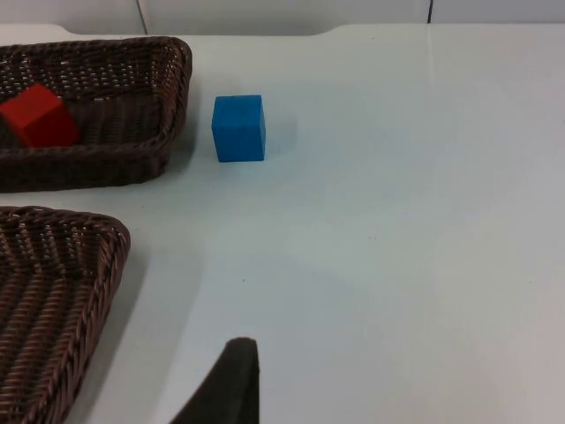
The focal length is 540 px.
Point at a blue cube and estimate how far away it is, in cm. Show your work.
Location: (239, 128)
Endpoints: (237, 95), (239, 161)
Size in pixels = sqrt((239 - 237)^2 + (161 - 95)^2) = 66 px
Real size: about 6.8 cm
Distance from the camera = focal length * real size / size in pixels = 540 * 6.8 / 66 = 55.6 cm
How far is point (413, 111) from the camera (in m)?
0.607
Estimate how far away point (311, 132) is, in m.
0.596
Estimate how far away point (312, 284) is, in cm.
46.5
